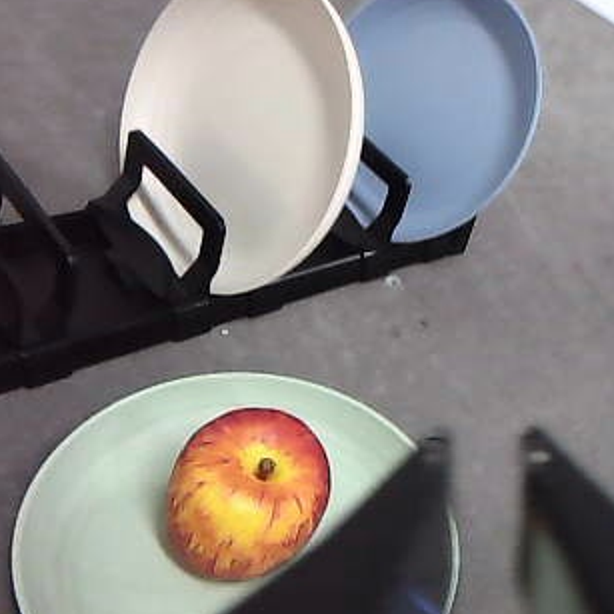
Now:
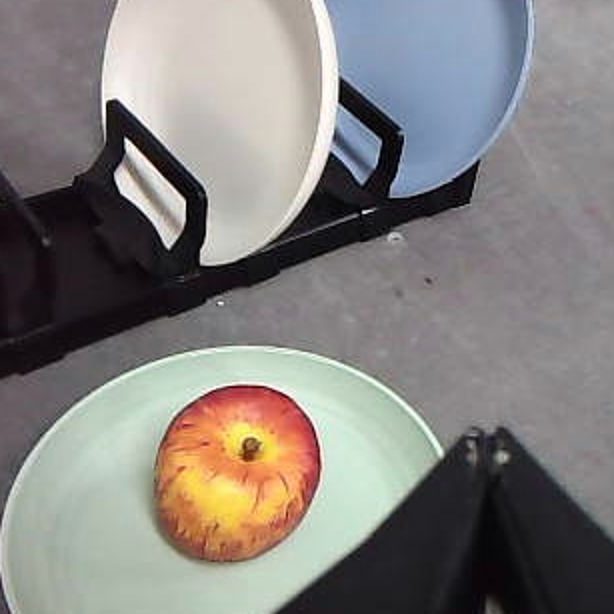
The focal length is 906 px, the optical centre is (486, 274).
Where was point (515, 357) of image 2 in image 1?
[507, 401]
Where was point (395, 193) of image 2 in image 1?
[397, 238]
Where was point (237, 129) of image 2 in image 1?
[254, 165]
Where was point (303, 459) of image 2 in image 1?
[316, 481]
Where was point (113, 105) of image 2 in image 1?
[135, 135]
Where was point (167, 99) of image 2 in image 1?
[188, 133]
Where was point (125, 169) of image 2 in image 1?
[138, 197]
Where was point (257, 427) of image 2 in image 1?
[272, 448]
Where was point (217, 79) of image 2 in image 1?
[238, 117]
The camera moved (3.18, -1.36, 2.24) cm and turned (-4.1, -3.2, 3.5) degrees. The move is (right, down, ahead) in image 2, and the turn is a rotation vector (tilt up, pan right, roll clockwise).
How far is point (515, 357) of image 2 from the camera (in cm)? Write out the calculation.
Match in image 1: (507, 401)
Lens distortion: small
With the camera's turn undone = (507, 401) rotated by (4.1, 3.2, -3.5) degrees = (563, 333)
Parallax in x = 563 - 515 = 48 px
Pixels from centre = 563 - 486 = 77 px
Depth = (focal length * move right - pixels from centre * move ahead) / parallax = (906 * 3.18 - 77 * 2.24) / 48 = (2881.08 - 172.48) / 48 = 2708.6 / 48 = 56.4 cm
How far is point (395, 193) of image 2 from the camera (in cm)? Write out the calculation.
Match in image 1: (397, 238)
Lens distortion: small
With the camera's turn undone = (397, 238) rotated by (4.1, 3.2, -3.5) degrees = (444, 177)
Parallax in x = 444 - 395 = 49 px
Pixels from centre = 444 - 486 = -42 px
Depth = (focal length * move right - pixels from centre * move ahead) / parallax = (906 * 3.18 - (-42) * 2.24) / 49 = (2881.08 - (-94.08)) / 49 = 2975.16 / 49 = 60.7 cm
